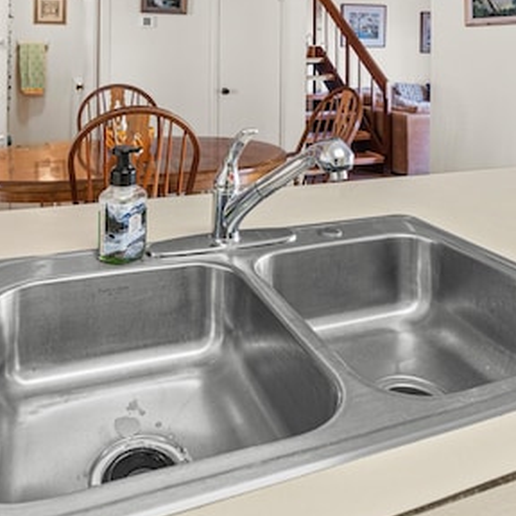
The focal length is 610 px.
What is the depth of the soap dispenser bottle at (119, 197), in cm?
90.3
